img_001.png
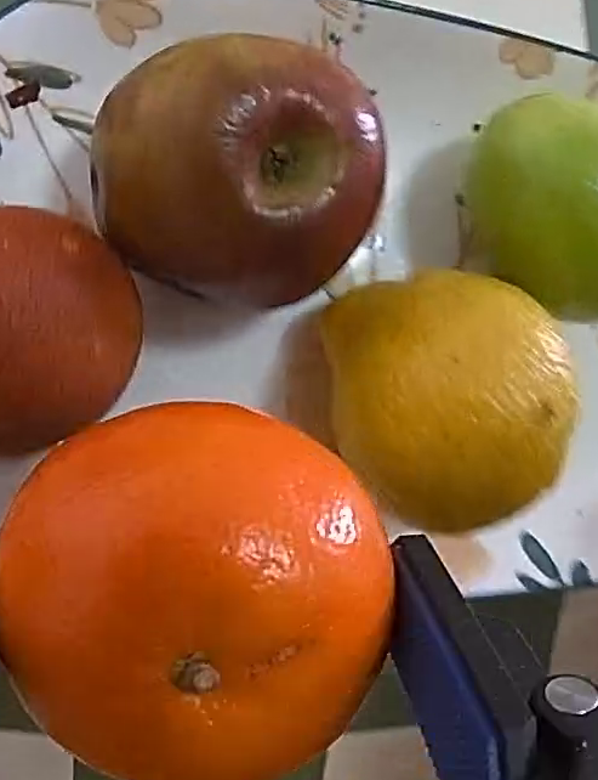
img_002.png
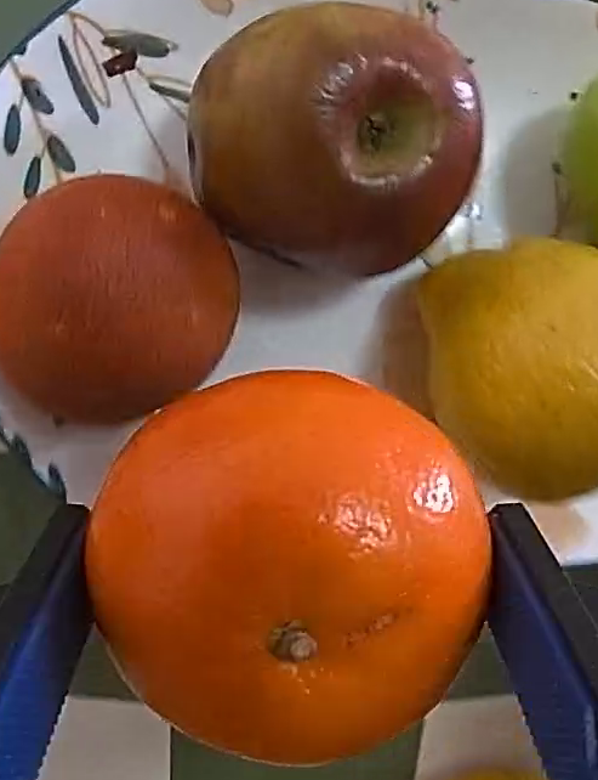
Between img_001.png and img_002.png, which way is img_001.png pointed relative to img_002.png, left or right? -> right
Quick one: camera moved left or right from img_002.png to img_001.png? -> right
